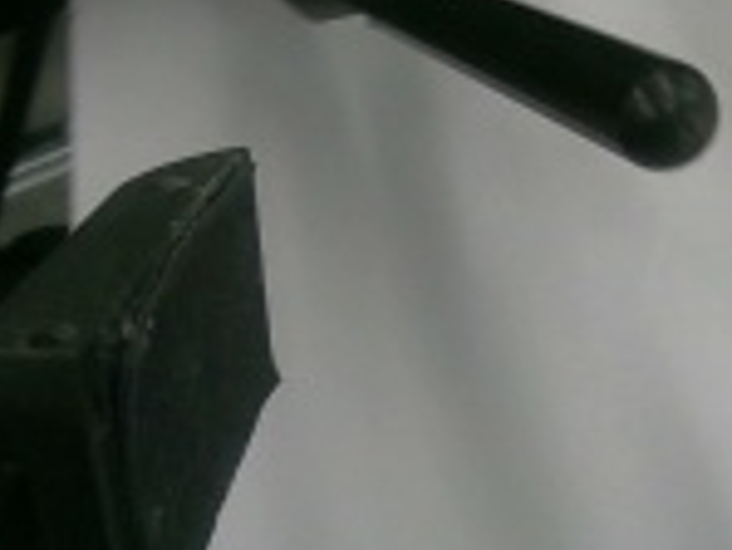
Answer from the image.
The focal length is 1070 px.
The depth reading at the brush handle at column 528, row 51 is 12.6cm.
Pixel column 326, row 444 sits 23.5cm from the camera.
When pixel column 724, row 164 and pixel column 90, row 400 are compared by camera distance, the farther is pixel column 724, row 164.
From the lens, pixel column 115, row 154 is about 32.0cm away.
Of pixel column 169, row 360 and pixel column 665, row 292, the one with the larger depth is pixel column 665, row 292.
